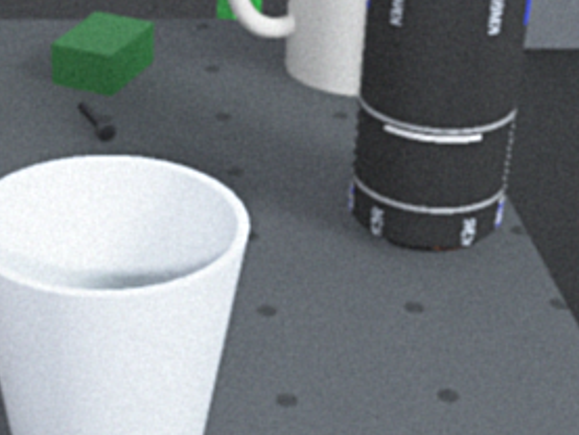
Q1. Please determine how far apart the cup at pixel (x=107, y=354) and the point at (x=322, y=67) are.
A1. Approx. 350 mm

Q2. How far away from the viewer does the point at (x=322, y=67) sit?
A2. Approx. 757 mm

Q3. how far is the block at pixel (x=103, y=53) from the point at (x=410, y=7) in real life
A3. Approx. 213 mm

